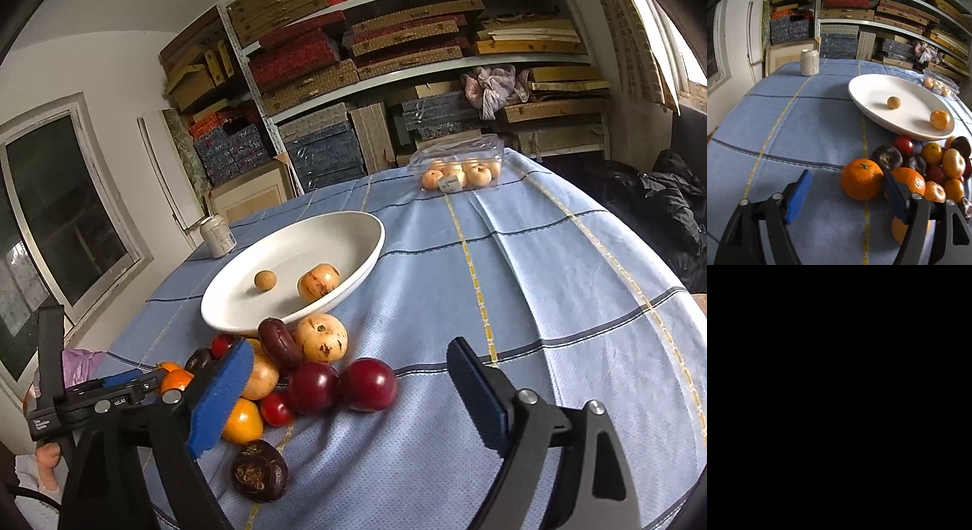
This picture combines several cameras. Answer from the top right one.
Prompt: how far apart the spot at (818, 154) and the white dish at (867, 90)
[1] 14.1 centimetres
[2] 20.5 centimetres
Response: [2] 20.5 centimetres

Prompt: how far apart the big orange at (861, 179) and the yellow-orange fruit at (940, 119)
[1] 159.1 centimetres
[2] 20.1 centimetres
[3] 79.8 centimetres
[4] 40.1 centimetres
Response: [2] 20.1 centimetres

Prompt: how far apart the small brown fruit at (894, 102) and the can at (809, 62)
[1] 28.9 centimetres
[2] 6.3 centimetres
[3] 13.5 centimetres
[4] 3.0 centimetres
Response: [1] 28.9 centimetres

Prompt: how far apart the spot at (875, 240) and the spot at (897, 153)
[1] 5.3 centimetres
[2] 11.1 centimetres
Response: [2] 11.1 centimetres

Prompt: how far apart the spot at (909, 172) and the spot at (804, 37)
[1] 255.7 centimetres
[2] 154.0 centimetres
[3] 424.7 centimetres
Response: [2] 154.0 centimetres

Prompt: how far apart the spot at (857, 75) and the spot at (937, 112)
[1] 29.6 centimetres
[2] 17.9 centimetres
Response: [1] 29.6 centimetres

Prompt: Who's farther from the camera here, the big orange at (861, 179) or the white dish at (867, 90)?
[1] the white dish
[2] the big orange
Response: [1] the white dish

Prompt: Which of the two, the spot at (804, 37) or the yellow-orange fruit at (940, 119), is further from the camera?
[1] the yellow-orange fruit at (940, 119)
[2] the spot at (804, 37)
Response: [2] the spot at (804, 37)

